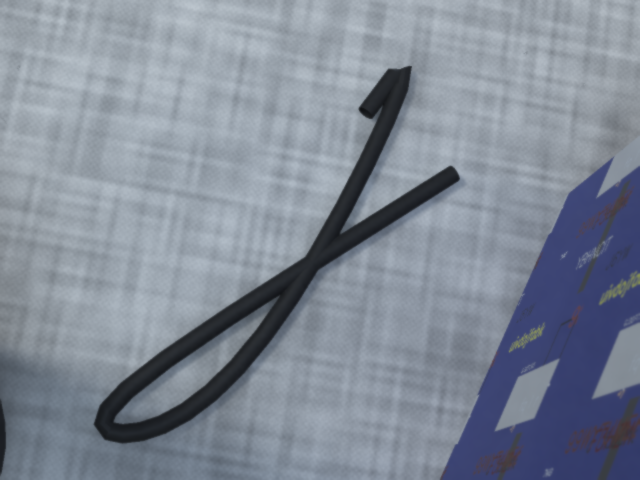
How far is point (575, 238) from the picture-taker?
1.327 feet

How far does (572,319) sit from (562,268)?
4.7 cm

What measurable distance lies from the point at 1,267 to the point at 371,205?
0.128 metres

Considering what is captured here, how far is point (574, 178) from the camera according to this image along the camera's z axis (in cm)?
45.7

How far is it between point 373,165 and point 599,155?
0.086 m

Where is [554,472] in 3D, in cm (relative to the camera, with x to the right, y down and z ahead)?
(5.6, 5.6, 30.1)

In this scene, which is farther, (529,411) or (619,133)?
(619,133)

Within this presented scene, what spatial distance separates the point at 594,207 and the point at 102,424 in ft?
0.564

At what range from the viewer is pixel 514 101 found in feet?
1.513

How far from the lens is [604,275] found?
347 mm

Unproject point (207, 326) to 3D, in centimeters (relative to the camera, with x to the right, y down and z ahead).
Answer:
(-3.7, 2.9, 41.8)

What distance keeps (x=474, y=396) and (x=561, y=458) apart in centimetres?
13.1

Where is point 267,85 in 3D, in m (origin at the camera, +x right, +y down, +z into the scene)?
(-0.019, -0.055, 0.448)

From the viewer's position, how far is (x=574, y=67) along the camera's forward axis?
0.468 meters

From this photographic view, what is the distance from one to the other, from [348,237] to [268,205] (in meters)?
0.030

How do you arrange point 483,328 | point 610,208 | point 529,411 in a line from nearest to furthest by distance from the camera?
point 529,411
point 610,208
point 483,328

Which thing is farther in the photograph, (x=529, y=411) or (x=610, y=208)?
(x=610, y=208)

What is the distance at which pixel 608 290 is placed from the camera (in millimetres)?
335

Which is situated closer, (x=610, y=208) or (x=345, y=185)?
(x=610, y=208)

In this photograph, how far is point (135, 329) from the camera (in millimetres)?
421

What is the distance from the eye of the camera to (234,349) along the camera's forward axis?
1.391ft

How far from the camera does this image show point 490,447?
37.6 cm

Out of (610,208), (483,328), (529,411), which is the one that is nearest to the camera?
(529,411)
